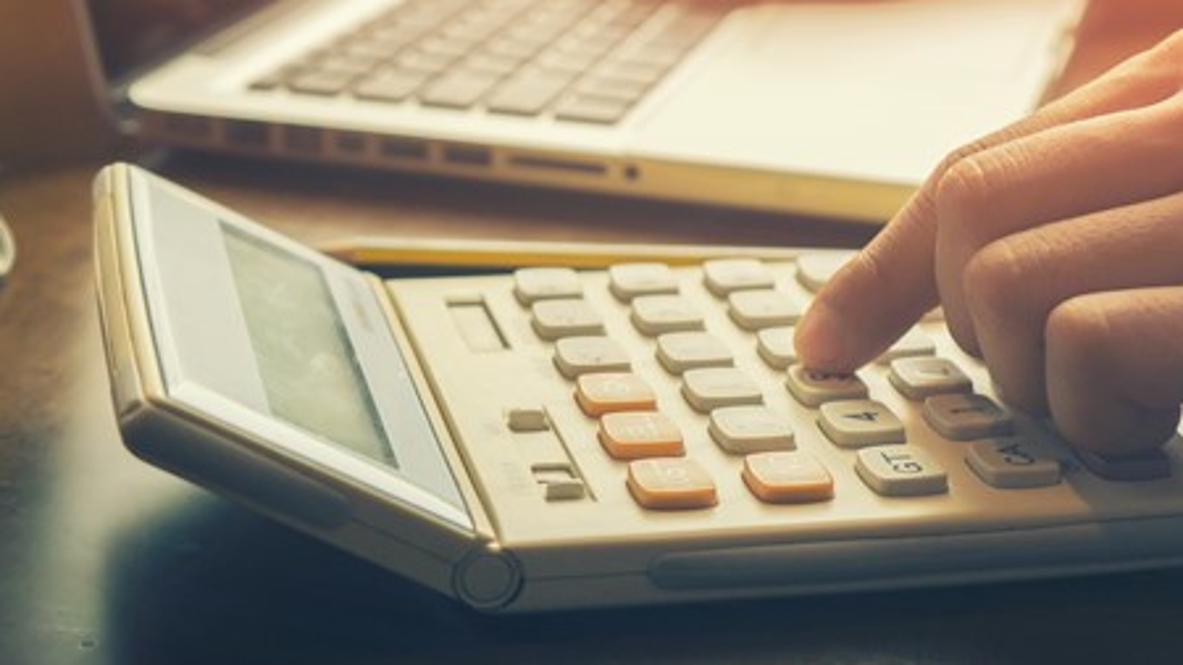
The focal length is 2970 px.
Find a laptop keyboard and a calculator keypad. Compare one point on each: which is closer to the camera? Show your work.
Laptop keyboard: pixel (508, 40), depth ≈ 68.5 cm
Calculator keypad: pixel (745, 400), depth ≈ 47.5 cm
Depths: 47.5 < 68.5
Closer: calculator keypad
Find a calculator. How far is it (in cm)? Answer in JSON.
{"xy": [600, 424], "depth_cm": 46.4}
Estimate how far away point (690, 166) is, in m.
0.600
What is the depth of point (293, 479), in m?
0.428
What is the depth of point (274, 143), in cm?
63.5
